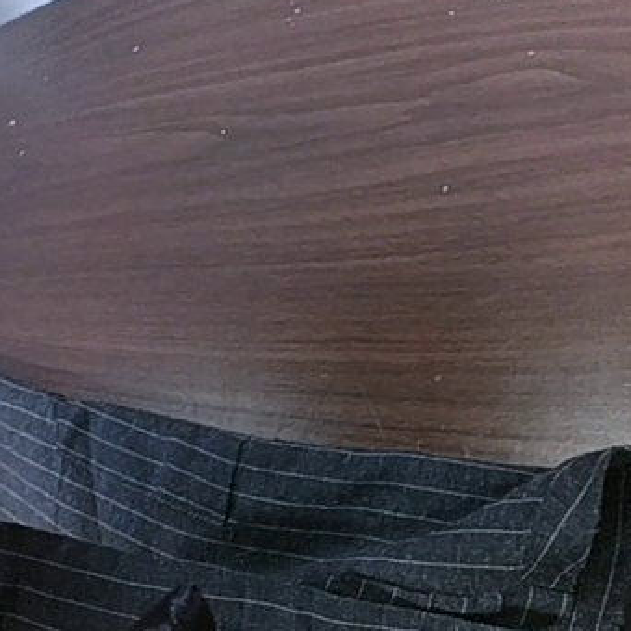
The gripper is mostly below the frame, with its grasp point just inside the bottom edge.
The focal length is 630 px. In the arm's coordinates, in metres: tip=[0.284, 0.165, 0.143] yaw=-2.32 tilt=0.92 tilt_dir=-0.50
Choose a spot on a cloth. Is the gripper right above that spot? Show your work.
Cloth: pixel (433, 594)
Where the gripper would land: (520, 599)
Gap right in the picture: about -0.027 m
Gap up in the picture: about 0.002 m
Picture right, in the arm's axes = (cos(yaw), sin(yaw)) = (cos(-2.32), sin(-2.32)) = (-0.681, -0.732)
Picture up, in the arm's axes = (-sin(yaw), cos(yaw)) = (0.732, -0.681)
Move = gap right * picture right + gap up * picture up = -0.027 * (-0.681, -0.732) + 0.002 * (0.732, -0.681) = (0.020, 0.018) m
New position = tip + move = (0.284, 0.165) + (0.020, 0.018) = (0.304, 0.183) m
Length of the move = sqrt(0.020^2 + 0.018^2) = 0.027 m
Lined up (within 0.02 m)? 0.027 >= 0.02, so no
